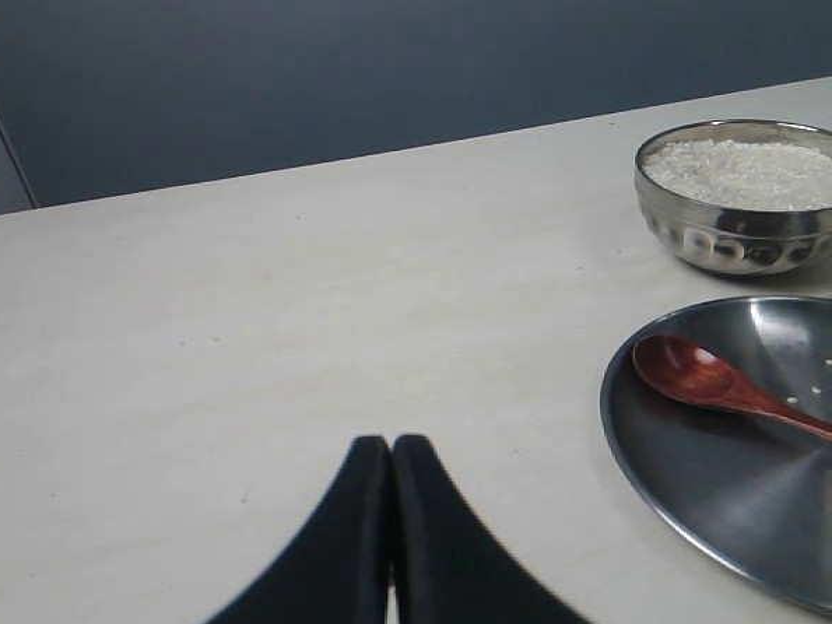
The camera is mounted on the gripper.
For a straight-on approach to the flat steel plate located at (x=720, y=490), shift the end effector fifteen centimetres right and twelve centimetres down.
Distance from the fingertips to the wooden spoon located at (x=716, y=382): twenty-nine centimetres.
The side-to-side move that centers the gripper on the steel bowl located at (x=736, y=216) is twenty centimetres right.
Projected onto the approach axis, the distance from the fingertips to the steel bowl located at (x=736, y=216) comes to twenty-nine centimetres.
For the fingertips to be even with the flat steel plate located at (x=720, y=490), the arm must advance sixteen centimetres.
